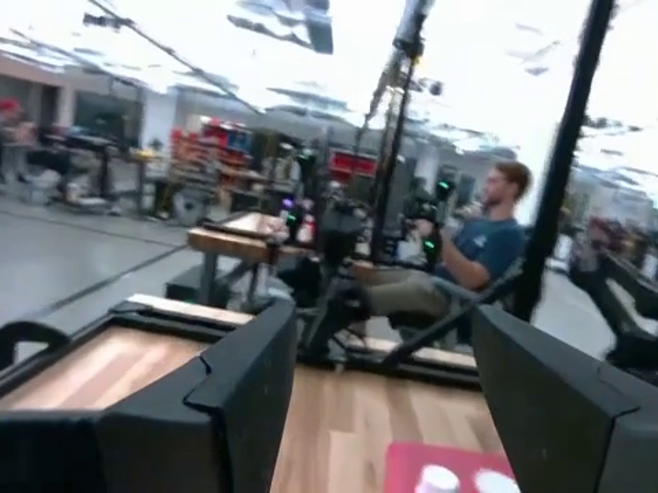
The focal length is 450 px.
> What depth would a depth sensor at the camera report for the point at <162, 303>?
Roughly 96 cm from the viewpoint.
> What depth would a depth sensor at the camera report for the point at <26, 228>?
Roughly 460 cm from the viewpoint.
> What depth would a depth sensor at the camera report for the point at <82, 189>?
Roughly 539 cm from the viewpoint.
